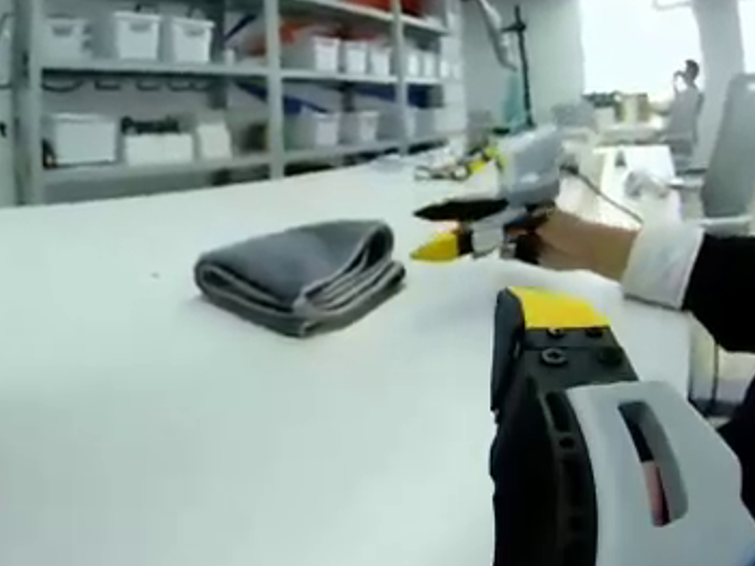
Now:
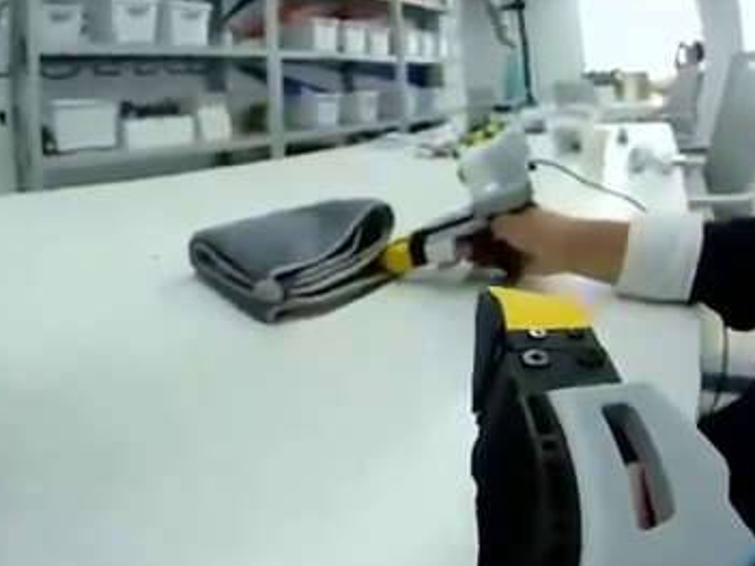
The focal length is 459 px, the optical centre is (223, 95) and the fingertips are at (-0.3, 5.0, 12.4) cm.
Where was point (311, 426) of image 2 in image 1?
[318, 440]
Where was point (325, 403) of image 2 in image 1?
[332, 418]
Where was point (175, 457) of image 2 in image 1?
[178, 467]
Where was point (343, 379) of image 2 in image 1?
[349, 395]
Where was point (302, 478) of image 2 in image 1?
[306, 490]
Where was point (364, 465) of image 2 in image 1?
[371, 478]
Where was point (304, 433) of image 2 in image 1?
[310, 447]
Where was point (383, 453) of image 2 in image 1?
[391, 466]
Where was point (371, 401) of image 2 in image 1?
[378, 416]
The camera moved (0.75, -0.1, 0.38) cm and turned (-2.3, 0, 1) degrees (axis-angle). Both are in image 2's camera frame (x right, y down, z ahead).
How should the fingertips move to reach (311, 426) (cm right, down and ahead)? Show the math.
Same point in image 1: (318, 440)
Lens distortion: too large to triangulate
Depth by eye ≈ 21.9 cm
Right of the camera ≈ 5.3 cm
Down from the camera ≈ 19.9 cm
From the fingertips = (right, down, depth) - fingertips = (5.3, 19.9, 21.9) - (-0.3, 5.0, 12.4) = (5.6, 14.9, 9.5) cm
Between the fingers? no
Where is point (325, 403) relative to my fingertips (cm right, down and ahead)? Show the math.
Same point in image 1: (332, 418)
Lens distortion: too large to triangulate
Depth by eye ≈ 24.1 cm
Right of the camera ≈ 6.6 cm
Down from the camera ≈ 19.9 cm
From the fingertips = (right, down, depth) - fingertips = (6.6, 19.9, 24.1) - (-0.3, 5.0, 12.4) = (6.9, 14.9, 11.7) cm
Between the fingers? no
